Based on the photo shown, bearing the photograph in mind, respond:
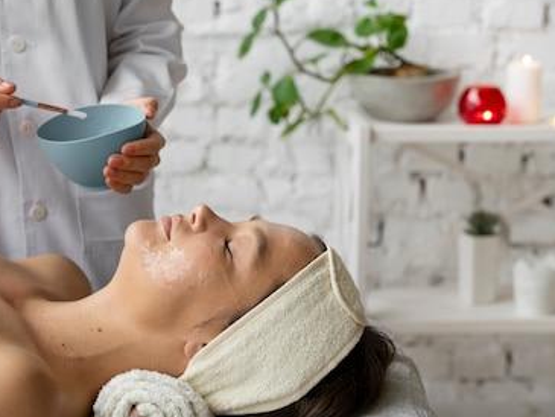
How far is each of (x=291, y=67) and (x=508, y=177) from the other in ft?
2.17

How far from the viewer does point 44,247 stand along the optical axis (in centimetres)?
199

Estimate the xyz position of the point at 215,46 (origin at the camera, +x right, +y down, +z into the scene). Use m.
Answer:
(-0.16, -0.42, 2.99)

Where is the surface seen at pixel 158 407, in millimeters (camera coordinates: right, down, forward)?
(-160, 268, 1575)

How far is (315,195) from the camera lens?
3092mm

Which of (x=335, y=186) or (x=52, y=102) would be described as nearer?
(x=52, y=102)

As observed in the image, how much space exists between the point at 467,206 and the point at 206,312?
1.57m

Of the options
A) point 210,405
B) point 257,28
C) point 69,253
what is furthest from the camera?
point 257,28

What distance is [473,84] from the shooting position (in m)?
3.05

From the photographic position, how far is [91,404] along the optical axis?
166cm

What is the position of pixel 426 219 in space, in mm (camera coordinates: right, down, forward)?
(400, 31, 3143)

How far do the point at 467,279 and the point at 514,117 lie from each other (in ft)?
1.40

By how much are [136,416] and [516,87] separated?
1.57 meters

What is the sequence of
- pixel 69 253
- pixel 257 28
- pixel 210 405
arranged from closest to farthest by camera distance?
1. pixel 210 405
2. pixel 69 253
3. pixel 257 28

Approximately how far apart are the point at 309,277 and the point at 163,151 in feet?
4.51

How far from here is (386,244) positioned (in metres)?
3.15

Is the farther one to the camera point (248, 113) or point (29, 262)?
point (248, 113)

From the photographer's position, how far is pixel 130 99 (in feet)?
6.25

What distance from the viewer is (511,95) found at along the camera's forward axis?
2834 millimetres

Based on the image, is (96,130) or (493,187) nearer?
(96,130)

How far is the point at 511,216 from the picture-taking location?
10.4ft

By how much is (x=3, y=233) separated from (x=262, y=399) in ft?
1.95

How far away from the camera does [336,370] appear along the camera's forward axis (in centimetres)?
171
